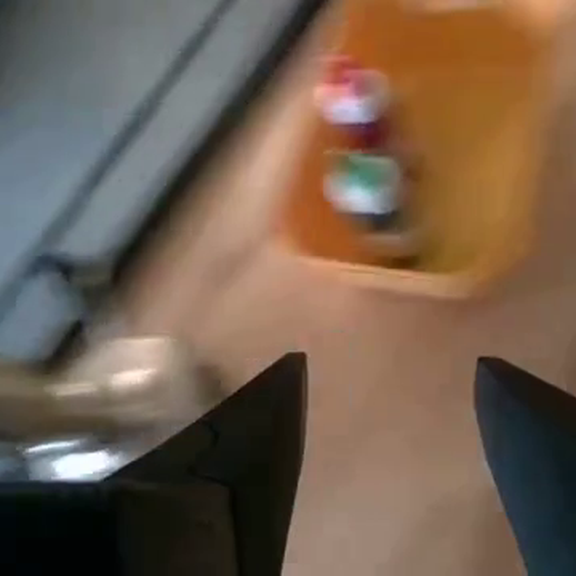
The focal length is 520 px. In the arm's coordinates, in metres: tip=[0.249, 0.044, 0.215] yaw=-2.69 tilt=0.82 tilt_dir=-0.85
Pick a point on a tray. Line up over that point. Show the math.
Tray: at (461, 56)
Spot straight below the gripper: (475, 481)
Offset right in the picture ≈ 0.020 m (measured in the arm's xy plane; from this camera angle, the point appears left of the landing spot)
Offset up in the picture ≈ 0.289 m
Picture right, in the arm's axes = (cos(yaw), sin(yaw)) = (cos(-2.69), sin(-2.69)) = (-0.900, -0.436)
Picture up, in the arm's axes = (-sin(yaw), cos(yaw)) = (0.436, -0.900)
Move = offset right · picture right + offset up · picture up = 0.020 · (-0.900, -0.436) + 0.289 · (0.436, -0.900) = (0.108, -0.269) m
Goal = tip + move = (0.249, 0.044) + (0.108, -0.269) = (0.357, -0.225) m
Distance to move = √(0.108² + (-0.269)²) = 0.290 m
Lined up already (within 0.02 m)? 0.290 ≥ 0.02, so no
